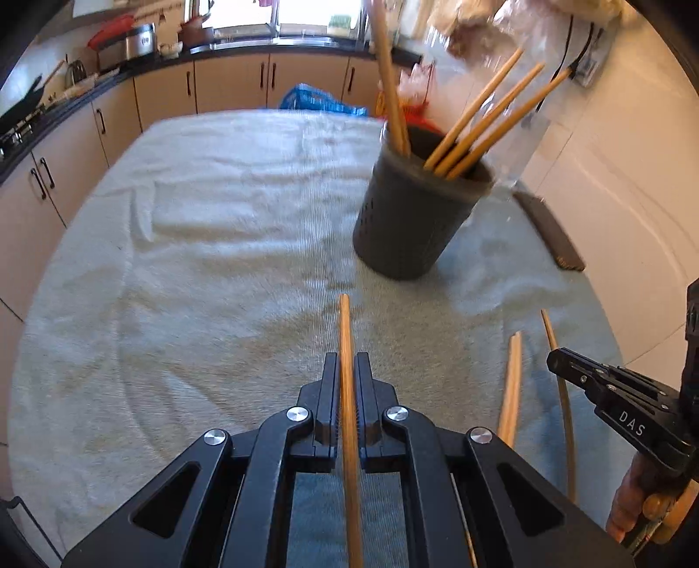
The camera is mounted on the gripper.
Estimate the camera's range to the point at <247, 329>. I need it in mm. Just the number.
166
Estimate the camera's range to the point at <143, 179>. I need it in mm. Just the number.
232
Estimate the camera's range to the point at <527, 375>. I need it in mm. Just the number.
185
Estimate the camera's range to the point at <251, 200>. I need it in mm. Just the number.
236
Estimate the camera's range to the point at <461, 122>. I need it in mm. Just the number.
162
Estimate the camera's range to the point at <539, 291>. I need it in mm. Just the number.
248
